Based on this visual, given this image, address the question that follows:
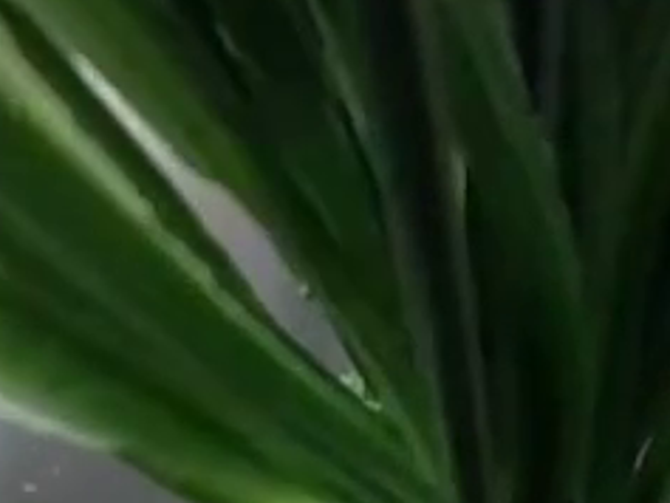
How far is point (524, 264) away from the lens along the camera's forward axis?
0.065 meters

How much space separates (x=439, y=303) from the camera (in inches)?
2.59

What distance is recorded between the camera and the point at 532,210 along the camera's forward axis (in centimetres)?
6.4

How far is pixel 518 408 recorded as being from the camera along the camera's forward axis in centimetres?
6.8

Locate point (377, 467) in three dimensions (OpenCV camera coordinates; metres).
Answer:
(0.003, 0.016, 0.069)

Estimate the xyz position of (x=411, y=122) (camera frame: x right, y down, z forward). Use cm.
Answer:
(0.5, -0.9, 6.2)

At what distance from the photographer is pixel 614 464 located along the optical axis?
0.068 meters

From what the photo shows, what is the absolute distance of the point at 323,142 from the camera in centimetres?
6.5

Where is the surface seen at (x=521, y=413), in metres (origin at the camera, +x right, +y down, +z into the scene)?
(0.014, 0.012, 0.068)

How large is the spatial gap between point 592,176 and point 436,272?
0.51 inches

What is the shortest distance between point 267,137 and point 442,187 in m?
0.013

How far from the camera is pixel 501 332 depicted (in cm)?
6.6

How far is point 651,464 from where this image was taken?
6.8 cm

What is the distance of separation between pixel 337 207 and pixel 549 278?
16 mm

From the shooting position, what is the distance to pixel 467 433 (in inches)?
2.71
